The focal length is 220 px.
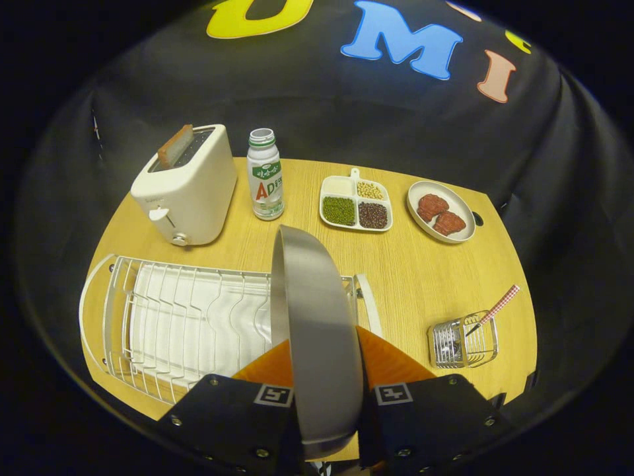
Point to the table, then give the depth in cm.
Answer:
[423, 277], 37.4 cm

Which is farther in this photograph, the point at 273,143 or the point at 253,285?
the point at 253,285

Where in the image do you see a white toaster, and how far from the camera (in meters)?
[189, 189], 0.254 meters

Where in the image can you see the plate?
[311, 318]

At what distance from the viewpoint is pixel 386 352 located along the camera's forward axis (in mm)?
94

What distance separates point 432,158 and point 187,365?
3.065ft

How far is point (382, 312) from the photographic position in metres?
0.33

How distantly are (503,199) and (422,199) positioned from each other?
2.364ft

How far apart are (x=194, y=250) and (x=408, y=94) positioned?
0.70 m

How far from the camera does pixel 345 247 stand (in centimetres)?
39.9

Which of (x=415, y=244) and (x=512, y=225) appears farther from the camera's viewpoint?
(x=512, y=225)

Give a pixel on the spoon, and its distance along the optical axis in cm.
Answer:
(501, 305), 21.3 cm

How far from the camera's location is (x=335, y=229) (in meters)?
0.42

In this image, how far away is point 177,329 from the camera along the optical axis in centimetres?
26.5

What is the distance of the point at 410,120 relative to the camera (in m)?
0.53

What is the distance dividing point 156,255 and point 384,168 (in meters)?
0.73

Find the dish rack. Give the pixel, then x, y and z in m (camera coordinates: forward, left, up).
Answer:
[173,324], at (0.269, 0.240, -0.155)

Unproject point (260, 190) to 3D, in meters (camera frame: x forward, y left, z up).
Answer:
(0.336, 0.092, 0.088)

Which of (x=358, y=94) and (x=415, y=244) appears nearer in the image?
(x=415, y=244)

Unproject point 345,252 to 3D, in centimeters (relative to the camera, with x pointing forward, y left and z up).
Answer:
(39.4, -5.1, -3.0)

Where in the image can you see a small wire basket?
(461, 343)

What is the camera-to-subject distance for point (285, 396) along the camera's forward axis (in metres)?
0.06

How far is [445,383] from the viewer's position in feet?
0.18
